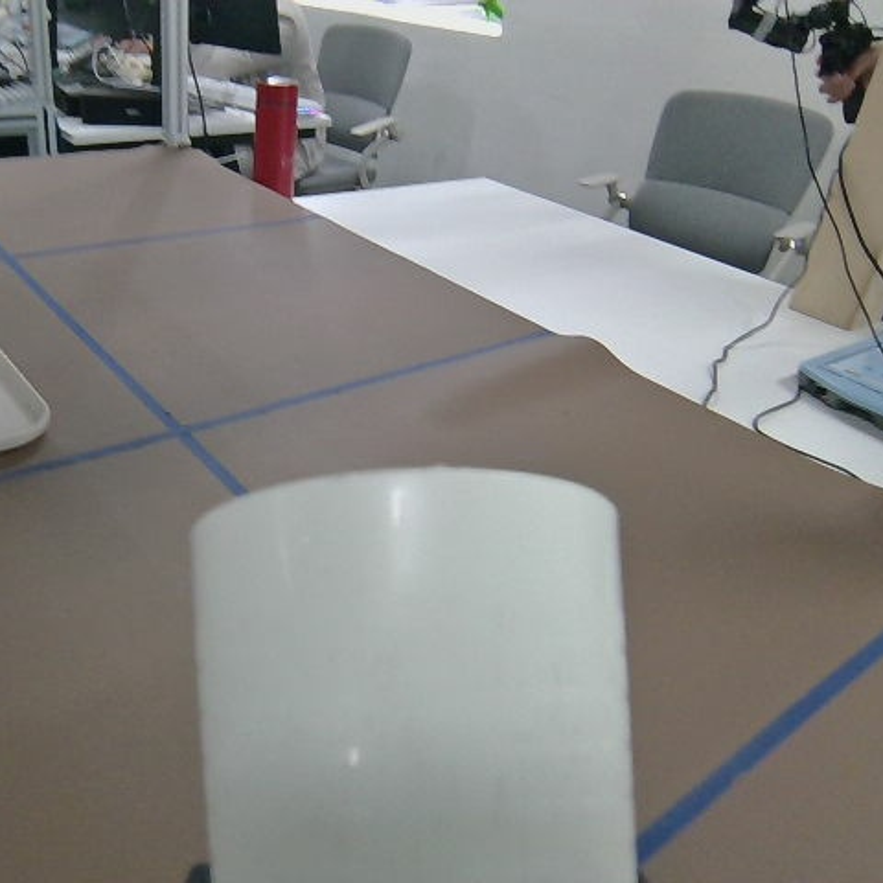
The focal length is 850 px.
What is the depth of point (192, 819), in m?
0.354
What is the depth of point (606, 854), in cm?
11.1
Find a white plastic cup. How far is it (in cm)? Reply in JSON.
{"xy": [409, 630], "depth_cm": 10.3}
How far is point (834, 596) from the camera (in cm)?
51.0
